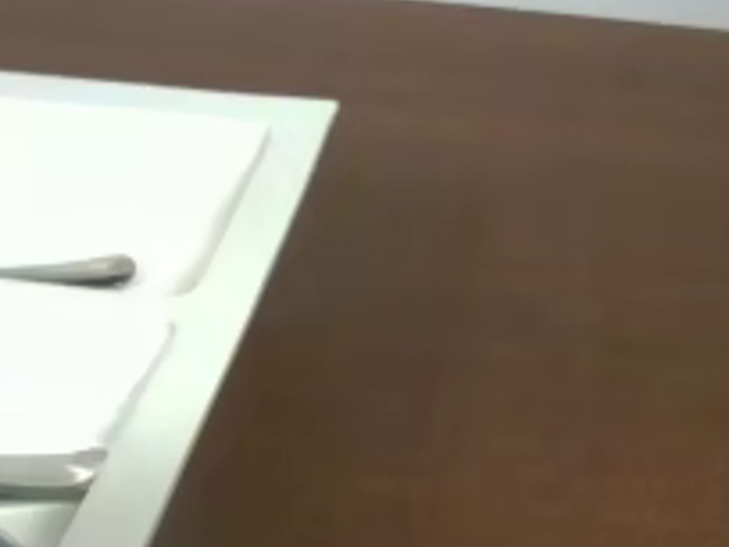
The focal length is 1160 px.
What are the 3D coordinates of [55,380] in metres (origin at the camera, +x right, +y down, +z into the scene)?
(-0.086, 0.031, 0.334)

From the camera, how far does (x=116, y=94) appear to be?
41.6 centimetres

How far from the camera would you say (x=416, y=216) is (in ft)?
1.465

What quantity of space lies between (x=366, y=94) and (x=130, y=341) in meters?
0.241

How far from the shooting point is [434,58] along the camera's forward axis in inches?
22.06

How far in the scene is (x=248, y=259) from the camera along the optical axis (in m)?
0.334

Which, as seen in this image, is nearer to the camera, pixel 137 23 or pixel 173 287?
pixel 173 287

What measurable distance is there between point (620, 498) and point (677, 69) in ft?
0.967

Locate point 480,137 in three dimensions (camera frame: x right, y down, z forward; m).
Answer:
(0.050, -0.056, 0.498)

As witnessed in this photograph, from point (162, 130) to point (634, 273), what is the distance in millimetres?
171

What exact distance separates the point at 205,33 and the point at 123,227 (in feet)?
0.607

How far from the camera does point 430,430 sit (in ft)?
1.138

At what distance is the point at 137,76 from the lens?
543mm

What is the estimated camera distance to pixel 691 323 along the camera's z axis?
1.276 feet

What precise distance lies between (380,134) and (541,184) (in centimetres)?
7.5

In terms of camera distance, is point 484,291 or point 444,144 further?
point 444,144

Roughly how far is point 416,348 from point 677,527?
4.23 inches

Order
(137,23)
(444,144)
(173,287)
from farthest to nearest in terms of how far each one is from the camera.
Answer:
(137,23) → (444,144) → (173,287)

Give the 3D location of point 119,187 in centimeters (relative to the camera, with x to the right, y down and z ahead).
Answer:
(-8.3, -2.8, 41.8)

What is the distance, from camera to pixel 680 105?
52.4 centimetres

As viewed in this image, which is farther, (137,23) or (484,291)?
(137,23)

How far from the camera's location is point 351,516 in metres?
0.318

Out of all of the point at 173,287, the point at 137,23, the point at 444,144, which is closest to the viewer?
the point at 173,287
